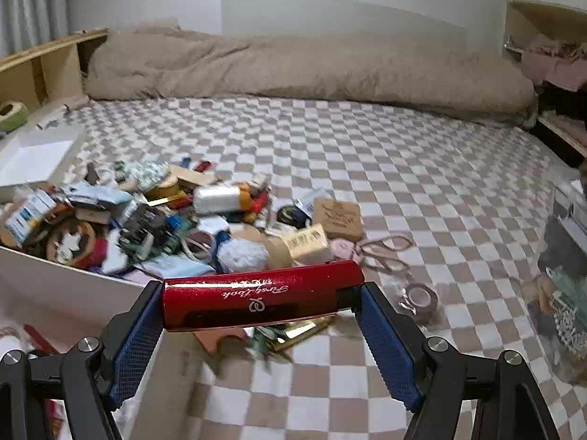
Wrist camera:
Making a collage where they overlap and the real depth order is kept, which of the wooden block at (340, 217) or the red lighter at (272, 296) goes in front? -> the red lighter
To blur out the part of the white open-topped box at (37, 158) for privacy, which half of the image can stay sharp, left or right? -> right
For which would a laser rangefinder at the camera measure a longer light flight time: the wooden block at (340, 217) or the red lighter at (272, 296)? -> the wooden block
